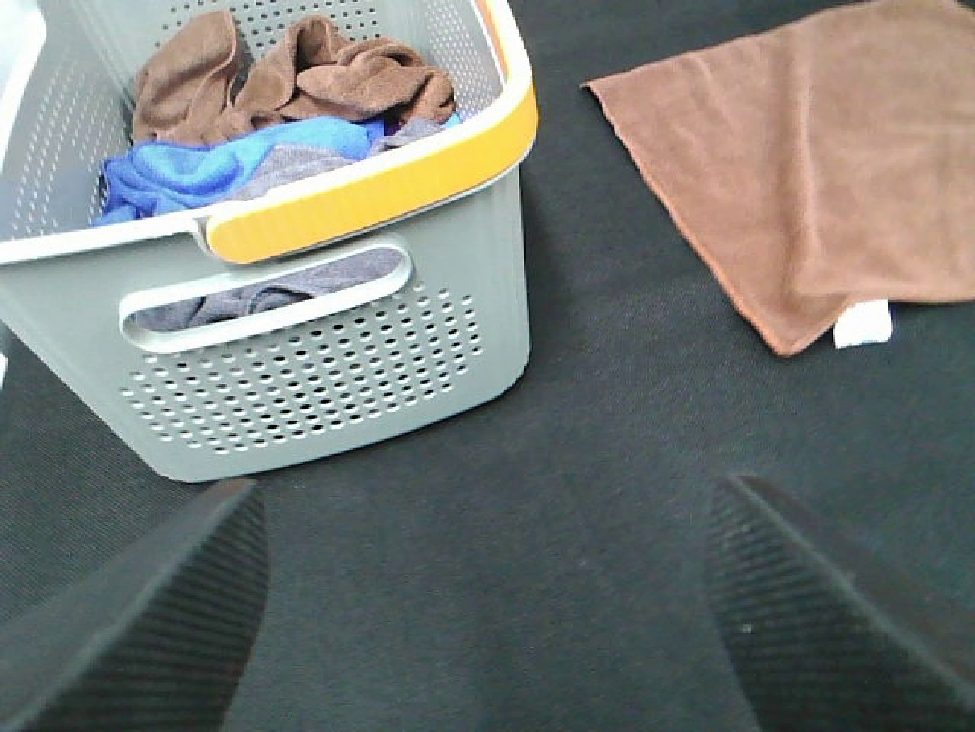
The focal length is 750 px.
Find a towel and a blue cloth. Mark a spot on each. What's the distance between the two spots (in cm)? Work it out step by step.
Towel: pixel (316, 72), depth ~ 55.9 cm
Blue cloth: pixel (157, 179), depth ~ 47.2 cm
Gap across the image ~ 12.5 cm
Depth gap = 55.9 - 47.2 = 8.7 cm
Distance = sqrt(gap across the image**2 + depth gap**2) = sqrt(12.5**2 + 8.7**2) = 15.2 cm
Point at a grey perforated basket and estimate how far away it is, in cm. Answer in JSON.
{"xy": [346, 369], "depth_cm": 36.7}
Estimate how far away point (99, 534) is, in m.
0.417
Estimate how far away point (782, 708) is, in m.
0.097
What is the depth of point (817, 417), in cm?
41.0
